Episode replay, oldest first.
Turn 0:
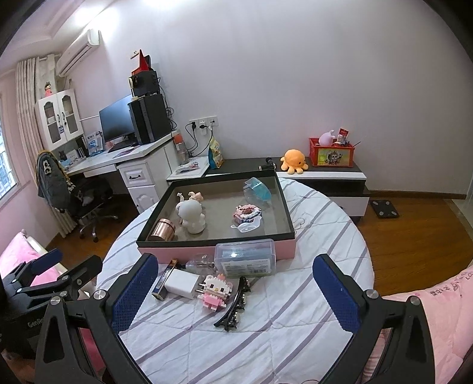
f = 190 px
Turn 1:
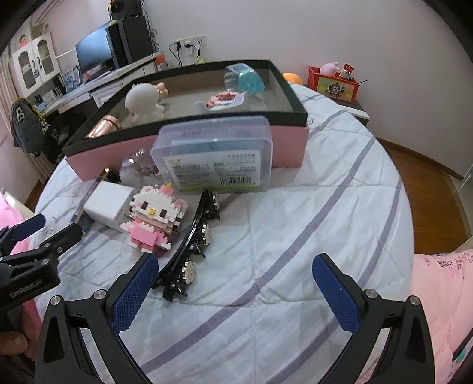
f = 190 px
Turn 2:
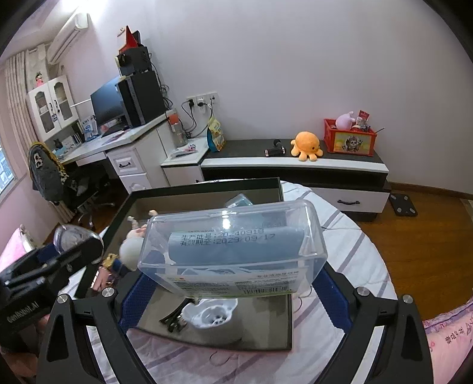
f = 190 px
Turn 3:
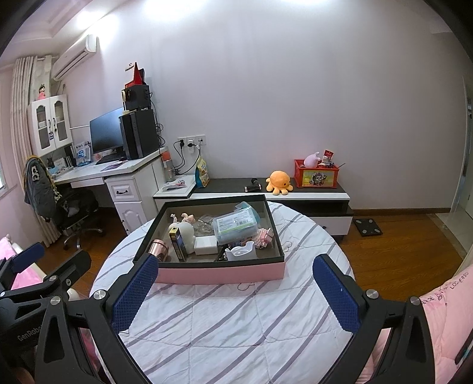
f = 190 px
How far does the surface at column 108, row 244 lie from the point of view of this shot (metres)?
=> 1.44
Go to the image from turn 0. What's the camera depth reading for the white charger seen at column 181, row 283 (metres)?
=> 0.25
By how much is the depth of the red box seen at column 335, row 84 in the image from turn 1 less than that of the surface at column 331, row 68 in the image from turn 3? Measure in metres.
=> 0.19
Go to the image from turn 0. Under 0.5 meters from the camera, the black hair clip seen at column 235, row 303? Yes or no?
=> yes
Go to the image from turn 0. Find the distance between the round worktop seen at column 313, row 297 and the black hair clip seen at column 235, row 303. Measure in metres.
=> 0.11
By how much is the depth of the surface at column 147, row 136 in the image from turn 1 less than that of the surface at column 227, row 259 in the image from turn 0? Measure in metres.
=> 0.10
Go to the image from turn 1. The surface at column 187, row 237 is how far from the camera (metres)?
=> 0.13
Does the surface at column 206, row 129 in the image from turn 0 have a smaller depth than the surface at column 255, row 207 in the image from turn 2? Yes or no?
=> no
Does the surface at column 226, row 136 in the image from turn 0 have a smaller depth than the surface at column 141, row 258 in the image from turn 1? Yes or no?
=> no
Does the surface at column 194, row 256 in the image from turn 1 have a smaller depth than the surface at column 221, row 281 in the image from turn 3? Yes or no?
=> yes
